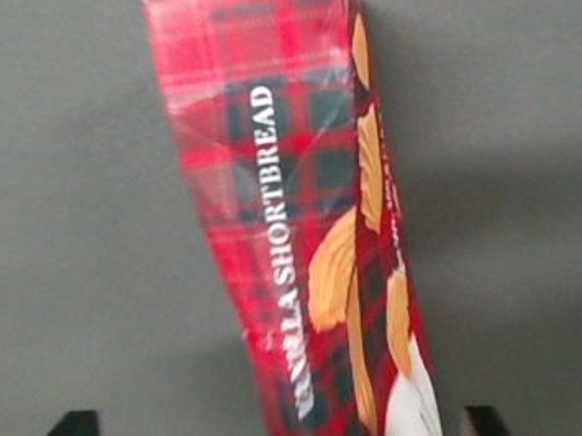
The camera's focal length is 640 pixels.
What distance is the surface at [210, 177] from the camera at in cm? No need to be exact.
13 centimetres
Which of these two is further from the camera: the surface at [402, 300], the red cookie box at pixel [297, 286]?
the surface at [402, 300]
Estimate the camera's range to the surface at [576, 158]. (Unit: cm) No need to be exact.
22 centimetres
In this photo, does the surface at [204, 313] lie less than 60 centimetres from the point the shot was taken from? Write 1 for yes and 0 for no.
1
Determine the distance from the red cookie box at pixel [297, 286] to the surface at [402, 300]. (Unit: cm) No need to be exact.
9 centimetres
i need the depth for the surface at [241, 122]
(Unit: cm) No need to be exact.
13 centimetres
Which is farther away in this picture, the surface at [351, 382] or the surface at [530, 127]?
the surface at [530, 127]
